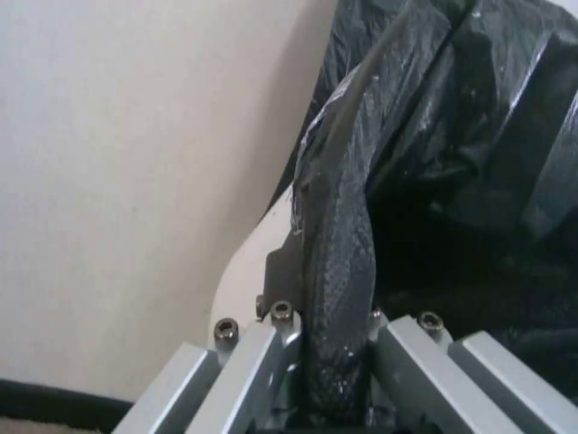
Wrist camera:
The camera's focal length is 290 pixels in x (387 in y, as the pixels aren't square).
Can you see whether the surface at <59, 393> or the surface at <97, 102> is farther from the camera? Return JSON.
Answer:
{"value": "surface at <59, 393>"}
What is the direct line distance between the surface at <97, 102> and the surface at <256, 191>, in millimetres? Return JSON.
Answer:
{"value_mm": 193}
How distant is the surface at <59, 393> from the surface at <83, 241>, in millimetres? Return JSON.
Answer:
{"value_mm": 236}
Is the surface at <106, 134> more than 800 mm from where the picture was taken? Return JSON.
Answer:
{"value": false}
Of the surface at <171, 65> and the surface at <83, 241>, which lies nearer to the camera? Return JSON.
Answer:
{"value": "surface at <171, 65>"}
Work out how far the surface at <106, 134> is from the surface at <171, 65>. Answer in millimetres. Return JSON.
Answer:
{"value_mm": 98}
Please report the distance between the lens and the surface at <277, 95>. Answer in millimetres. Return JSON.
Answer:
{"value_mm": 340}
